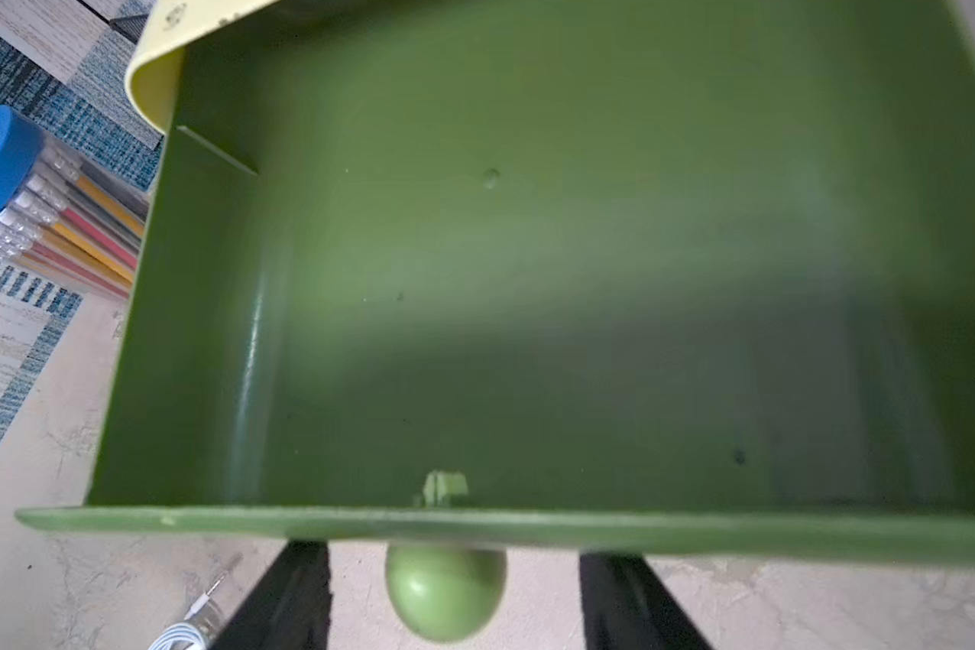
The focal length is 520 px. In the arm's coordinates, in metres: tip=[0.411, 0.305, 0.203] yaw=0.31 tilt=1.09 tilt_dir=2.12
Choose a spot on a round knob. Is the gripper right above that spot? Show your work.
Round knob: at (444, 593)
Spot straight below the gripper: (459, 555)
Gap right in the picture ≈ -0.005 m
Gap up in the picture ≈ -0.005 m
Picture right, in the arm's axes = (cos(yaw), sin(yaw)) = (cos(0.31), sin(0.31)) = (0.952, 0.305)
Picture up, in the arm's axes = (-sin(yaw), cos(yaw)) = (-0.305, 0.952)
Move = gap right × picture right + gap up × picture up = -0.005 × (0.952, 0.305) + (-0.005) × (-0.305, 0.952) = (-0.003, -0.006) m
Target = tip + move = (0.411, 0.305) + (-0.003, -0.006) = (0.408, 0.299) m
Length of the move = √((-0.003)² + (-0.006)²) = 0.007 m
Lined up (within 0.02 m)? 0.007 < 0.02, so yes
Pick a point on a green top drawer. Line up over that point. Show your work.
Green top drawer: at (604, 243)
Spot straight below the gripper: (459, 555)
Gap right in the picture ≈ 0.033 m
Gap up in the picture ≈ 0.064 m
Picture right, in the arm's axes = (cos(yaw), sin(yaw)) = (cos(0.31), sin(0.31)) = (0.952, 0.305)
Picture up, in the arm's axes = (-sin(yaw), cos(yaw)) = (-0.305, 0.952)
Move = gap right × picture right + gap up × picture up = 0.033 × (0.952, 0.305) + 0.064 × (-0.305, 0.952) = (0.012, 0.071) m
Target = tip + move = (0.411, 0.305) + (0.012, 0.071) = (0.423, 0.376) m
Length of the move = √(0.012² + 0.071²) = 0.072 m
Lined up already (within 0.02 m)? 0.072 ≥ 0.02, so no
